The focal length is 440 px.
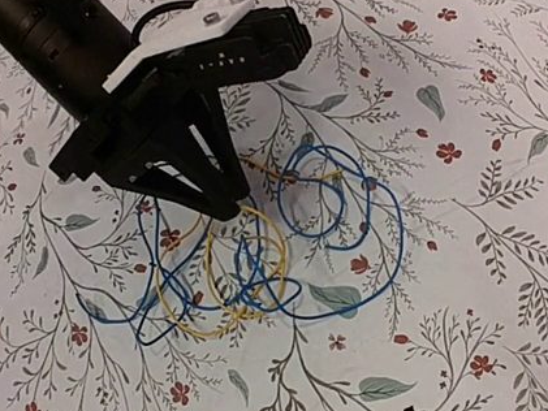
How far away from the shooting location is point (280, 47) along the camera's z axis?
0.170 metres

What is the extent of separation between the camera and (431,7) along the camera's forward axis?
34.7cm

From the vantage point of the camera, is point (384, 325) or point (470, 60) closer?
point (384, 325)

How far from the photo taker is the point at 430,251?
26.2 cm

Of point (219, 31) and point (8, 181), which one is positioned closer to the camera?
point (219, 31)

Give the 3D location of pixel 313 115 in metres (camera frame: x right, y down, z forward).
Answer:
(0.028, -0.066, 0.321)

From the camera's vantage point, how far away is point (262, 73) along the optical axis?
177 mm

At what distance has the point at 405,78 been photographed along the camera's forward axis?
0.319 m

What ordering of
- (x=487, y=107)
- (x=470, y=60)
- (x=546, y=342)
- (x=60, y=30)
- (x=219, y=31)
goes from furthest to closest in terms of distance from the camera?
1. (x=470, y=60)
2. (x=487, y=107)
3. (x=546, y=342)
4. (x=60, y=30)
5. (x=219, y=31)

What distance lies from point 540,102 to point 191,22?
26.1 centimetres

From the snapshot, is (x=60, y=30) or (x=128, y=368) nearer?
(x=60, y=30)

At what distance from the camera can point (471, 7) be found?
33.9 cm

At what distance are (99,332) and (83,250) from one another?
65 millimetres

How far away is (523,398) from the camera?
0.698 ft

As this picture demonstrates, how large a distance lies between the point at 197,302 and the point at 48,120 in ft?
0.793

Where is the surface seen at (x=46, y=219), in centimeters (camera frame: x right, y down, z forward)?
(-18.7, 1.1, 33.3)

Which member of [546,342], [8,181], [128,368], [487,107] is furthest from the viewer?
[8,181]

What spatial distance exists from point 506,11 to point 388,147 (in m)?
0.187

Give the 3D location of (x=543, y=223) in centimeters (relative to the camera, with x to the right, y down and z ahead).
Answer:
(17.5, 1.1, 25.2)

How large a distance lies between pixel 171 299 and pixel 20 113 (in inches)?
10.68

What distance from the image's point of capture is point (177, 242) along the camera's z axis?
300 millimetres

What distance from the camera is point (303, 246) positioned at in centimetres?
28.1

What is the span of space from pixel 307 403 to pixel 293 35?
7.73 inches
